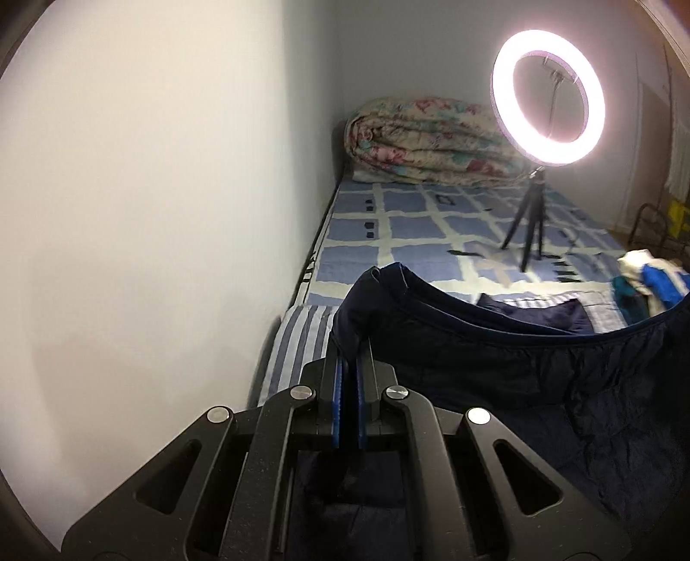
**Question:** In this picture, how far from the camera is the bed at (x=414, y=225)?
a) 0.103 m
b) 0.188 m
c) 0.341 m
d) 0.621 m
**Answer:** d

**Question:** In this picture, how far from the camera is the rolled floral quilt at (x=431, y=143)?
a) 0.795 m
b) 0.363 m
**Answer:** a

**Question:** In this picture, how far from the camera is pixel (x=547, y=209)?
a) 0.728 m
b) 1.443 m
c) 0.185 m
d) 0.367 m
**Answer:** a

**Question:** In this picture, how far from the camera is pixel (x=212, y=285)?
a) 0.119 m
b) 0.035 m
c) 0.064 m
d) 0.221 m
**Answer:** d

**Question:** In this picture, how far from the camera is pixel (x=490, y=146)?
a) 0.772 m
b) 0.484 m
**Answer:** a

